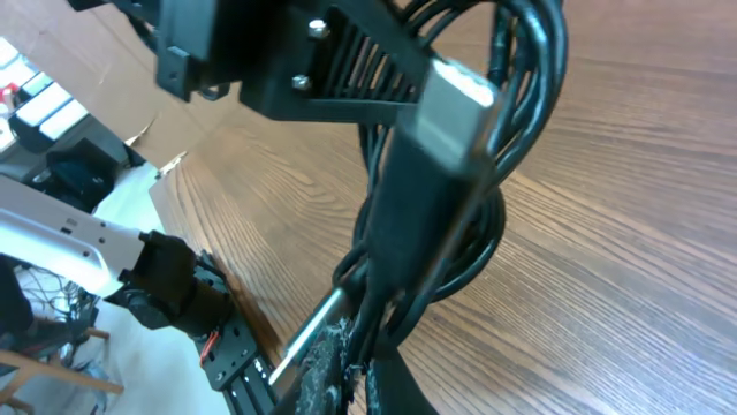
Which side of the silver-tipped plug at x=461, y=87 would I tap, left or right as seen in the image, to move it closer to the black clamp at x=219, y=334?
Answer: right
Turn the image a quarter turn counterclockwise. Which of the black clamp at x=219, y=334 or the silver-tipped plug at x=461, y=87 would then be further left?
Answer: the silver-tipped plug
If someone pokes the right side of the black clamp at x=219, y=334 from the camera's perspective, does it slide farther or closer with respect to the silver-tipped plug at x=461, y=87?
Answer: farther
If a gradient fades the image to black at its bottom edge, which of the black clamp at x=219, y=334 or the silver-tipped plug at x=461, y=87 would be dimmed more?
Answer: the black clamp
